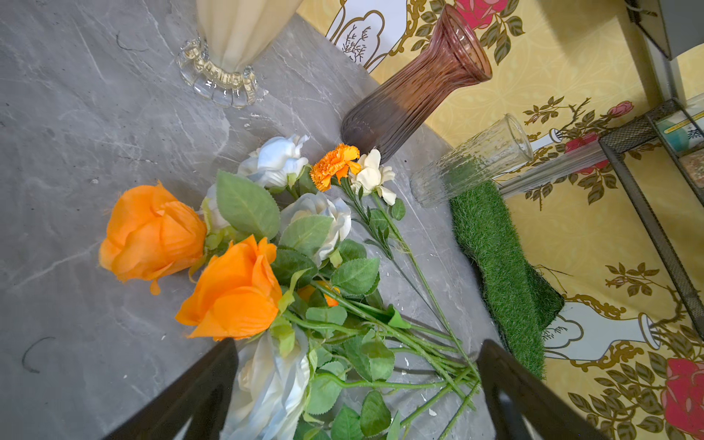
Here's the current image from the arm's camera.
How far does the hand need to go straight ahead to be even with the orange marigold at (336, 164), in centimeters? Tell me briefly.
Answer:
Approx. 25.5cm.
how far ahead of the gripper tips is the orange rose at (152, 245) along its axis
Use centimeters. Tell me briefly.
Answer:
7.6cm ahead.
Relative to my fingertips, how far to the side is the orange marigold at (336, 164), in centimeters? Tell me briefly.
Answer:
About 2.3cm left, I think.
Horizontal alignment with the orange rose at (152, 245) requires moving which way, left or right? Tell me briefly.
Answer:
Left!
